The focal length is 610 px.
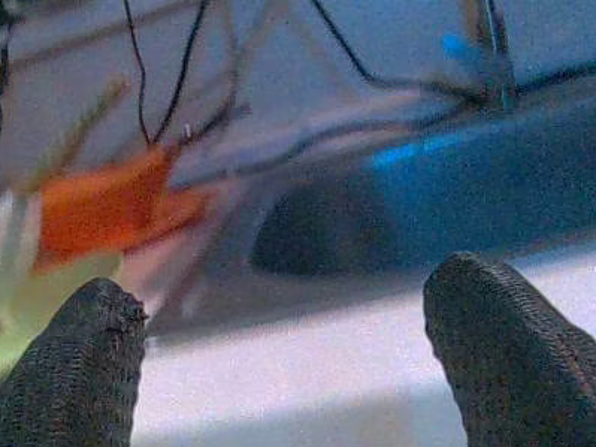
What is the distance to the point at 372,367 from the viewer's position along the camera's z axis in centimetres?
20.2

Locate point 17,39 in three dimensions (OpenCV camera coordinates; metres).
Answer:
(-0.317, -0.207, 0.662)

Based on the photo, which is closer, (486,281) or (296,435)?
(486,281)

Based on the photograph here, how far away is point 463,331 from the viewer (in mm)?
92

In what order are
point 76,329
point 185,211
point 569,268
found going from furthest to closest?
point 185,211 → point 569,268 → point 76,329

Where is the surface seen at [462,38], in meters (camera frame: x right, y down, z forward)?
(0.166, -0.188, 0.644)

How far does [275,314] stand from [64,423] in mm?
207

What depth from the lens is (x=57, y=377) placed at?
0.07 meters

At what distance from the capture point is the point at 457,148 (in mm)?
594

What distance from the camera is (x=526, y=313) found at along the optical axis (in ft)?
0.26

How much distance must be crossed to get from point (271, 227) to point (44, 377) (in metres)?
0.42

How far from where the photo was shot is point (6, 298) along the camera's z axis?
0.34 metres

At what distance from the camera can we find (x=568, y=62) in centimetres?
66.1

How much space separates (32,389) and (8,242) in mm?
281

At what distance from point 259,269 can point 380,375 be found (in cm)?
20.6

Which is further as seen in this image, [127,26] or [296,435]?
[127,26]

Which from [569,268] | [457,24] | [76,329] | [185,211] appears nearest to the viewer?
[76,329]

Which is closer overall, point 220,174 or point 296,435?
point 296,435

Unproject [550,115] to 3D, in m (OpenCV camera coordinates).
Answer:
(0.232, -0.098, 0.582)

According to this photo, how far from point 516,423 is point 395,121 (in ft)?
2.02

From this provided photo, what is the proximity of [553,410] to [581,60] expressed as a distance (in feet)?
2.21

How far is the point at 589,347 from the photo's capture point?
0.242 feet

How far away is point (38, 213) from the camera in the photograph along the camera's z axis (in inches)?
13.65
